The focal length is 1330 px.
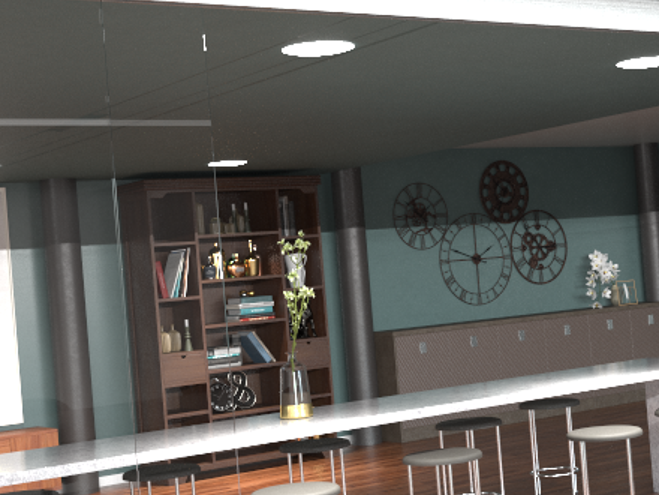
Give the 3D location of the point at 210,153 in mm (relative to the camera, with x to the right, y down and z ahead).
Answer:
(-264, -210, 3010)

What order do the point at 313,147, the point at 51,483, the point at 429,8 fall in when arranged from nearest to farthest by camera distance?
the point at 51,483, the point at 429,8, the point at 313,147

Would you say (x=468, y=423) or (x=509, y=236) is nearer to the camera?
(x=468, y=423)

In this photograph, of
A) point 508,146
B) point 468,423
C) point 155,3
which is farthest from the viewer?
point 508,146

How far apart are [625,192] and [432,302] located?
238 cm

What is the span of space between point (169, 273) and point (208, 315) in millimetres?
131

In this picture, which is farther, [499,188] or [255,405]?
[499,188]

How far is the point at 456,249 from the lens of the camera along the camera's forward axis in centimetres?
1068

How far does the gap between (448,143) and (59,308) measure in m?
5.69

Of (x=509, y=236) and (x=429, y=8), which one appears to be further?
(x=509, y=236)

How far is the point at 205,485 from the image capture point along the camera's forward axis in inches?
116

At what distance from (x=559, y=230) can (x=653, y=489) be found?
184 inches

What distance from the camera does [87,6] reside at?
9.42 ft

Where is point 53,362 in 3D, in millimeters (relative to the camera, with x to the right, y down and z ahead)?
(-562, 235, 2782)

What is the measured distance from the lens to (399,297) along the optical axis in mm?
10353

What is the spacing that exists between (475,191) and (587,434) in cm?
548

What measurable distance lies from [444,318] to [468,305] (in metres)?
0.27

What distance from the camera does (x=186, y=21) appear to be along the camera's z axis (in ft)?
9.85

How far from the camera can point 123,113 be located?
2.91 metres

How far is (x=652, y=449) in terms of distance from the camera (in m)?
6.81

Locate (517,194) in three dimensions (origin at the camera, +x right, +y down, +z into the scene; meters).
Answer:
(1.57, -0.45, 11.03)

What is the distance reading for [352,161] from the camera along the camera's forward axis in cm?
907

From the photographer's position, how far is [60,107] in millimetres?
2824
